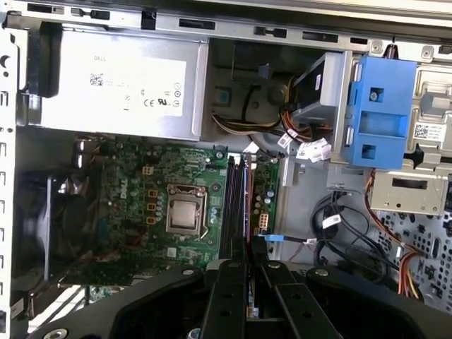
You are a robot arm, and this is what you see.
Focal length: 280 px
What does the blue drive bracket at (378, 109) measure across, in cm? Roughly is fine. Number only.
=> 5
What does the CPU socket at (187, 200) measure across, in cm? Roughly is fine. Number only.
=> 5
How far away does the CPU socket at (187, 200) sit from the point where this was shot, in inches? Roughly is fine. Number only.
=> 15
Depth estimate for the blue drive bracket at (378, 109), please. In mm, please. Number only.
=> 210
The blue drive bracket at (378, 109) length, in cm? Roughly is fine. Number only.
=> 8
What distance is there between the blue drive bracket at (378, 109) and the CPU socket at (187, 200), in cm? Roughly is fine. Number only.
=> 25
